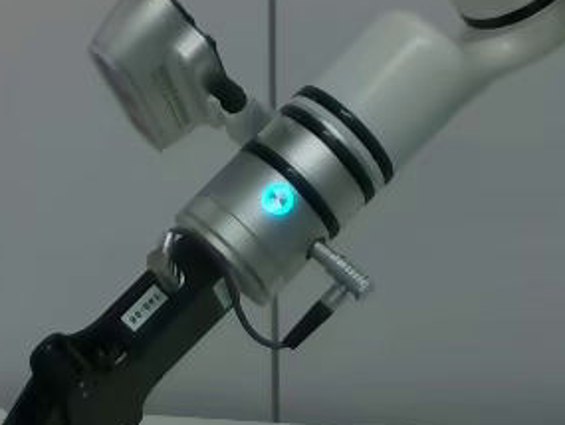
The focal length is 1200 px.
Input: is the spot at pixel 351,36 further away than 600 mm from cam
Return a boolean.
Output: True
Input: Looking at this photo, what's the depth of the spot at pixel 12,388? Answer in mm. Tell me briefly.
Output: About 915 mm.
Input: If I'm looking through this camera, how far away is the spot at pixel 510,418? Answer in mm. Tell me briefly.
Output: 843 mm, roughly.
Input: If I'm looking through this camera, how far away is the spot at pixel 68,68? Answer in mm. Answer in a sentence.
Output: It's about 866 mm away.
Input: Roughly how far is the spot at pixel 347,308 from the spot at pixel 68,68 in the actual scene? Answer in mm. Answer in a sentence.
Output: My estimate is 262 mm.
